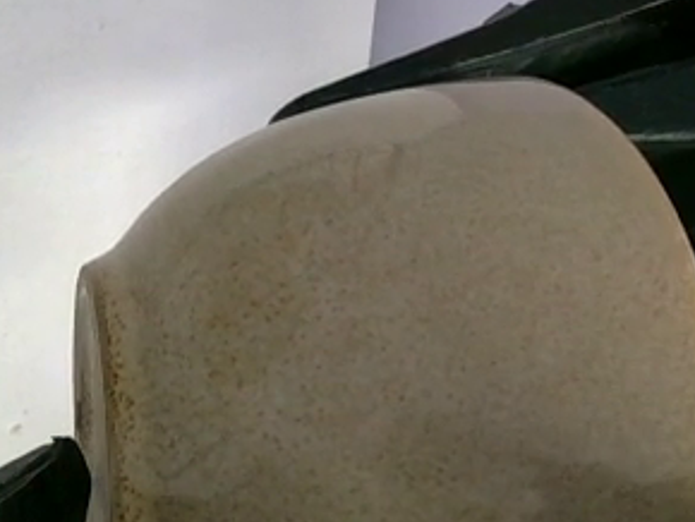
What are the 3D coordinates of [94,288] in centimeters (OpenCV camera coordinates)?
(-3.1, 0.3, 11.5)

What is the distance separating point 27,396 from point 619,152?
15.13 inches

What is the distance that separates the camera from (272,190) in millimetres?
114

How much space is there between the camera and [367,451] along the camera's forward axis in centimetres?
9.9

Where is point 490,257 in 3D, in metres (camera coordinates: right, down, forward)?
(0.016, 0.000, 0.104)

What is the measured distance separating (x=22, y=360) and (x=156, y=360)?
352 millimetres

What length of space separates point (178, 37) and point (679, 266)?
0.40 m

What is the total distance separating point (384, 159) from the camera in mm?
113

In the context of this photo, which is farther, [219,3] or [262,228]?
[219,3]

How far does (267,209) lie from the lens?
11.2 cm

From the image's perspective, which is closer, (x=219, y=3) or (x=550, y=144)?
(x=550, y=144)

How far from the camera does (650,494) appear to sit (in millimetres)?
96

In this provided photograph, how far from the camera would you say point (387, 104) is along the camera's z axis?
4.83 inches

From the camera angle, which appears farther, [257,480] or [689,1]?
[689,1]

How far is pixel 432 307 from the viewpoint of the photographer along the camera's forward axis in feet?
0.33

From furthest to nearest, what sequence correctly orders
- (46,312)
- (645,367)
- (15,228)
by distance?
1. (46,312)
2. (15,228)
3. (645,367)

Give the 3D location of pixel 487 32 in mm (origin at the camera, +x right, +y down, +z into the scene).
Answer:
(24, -39, 164)

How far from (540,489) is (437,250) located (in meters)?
0.03

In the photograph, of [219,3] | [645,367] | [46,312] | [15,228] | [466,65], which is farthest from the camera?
[219,3]

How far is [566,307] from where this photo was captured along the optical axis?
10.1 centimetres

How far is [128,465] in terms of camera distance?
103 mm

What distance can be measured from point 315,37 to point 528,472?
528mm
